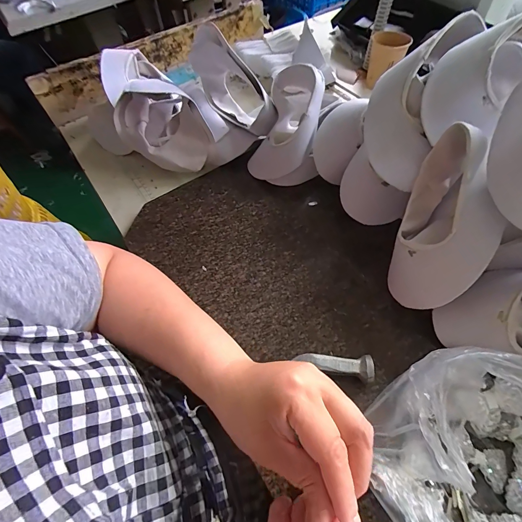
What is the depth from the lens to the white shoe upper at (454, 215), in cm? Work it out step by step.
Edges: (474, 126), (412, 309)
True size parallel to the image plane ≈ 21.0 cm
Size in the image = √((474 − 412)² + (309 − 126)²) = 193 px
Focal length ≈ 310 px
Distance from the camera = focal length × true size ÷ size in the image = 310 × 21.0 ÷ 193 = 33.7 cm
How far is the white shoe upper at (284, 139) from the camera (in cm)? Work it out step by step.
Edges: (313, 66), (276, 185)
True size parallel to the image plane ≈ 19.4 cm
Size in the image = √((313 − 276)² + (185 − 66)²) = 125 px
Distance from the camera = focal length × true size ÷ size in the image = 310 × 19.4 ÷ 125 = 48.1 cm
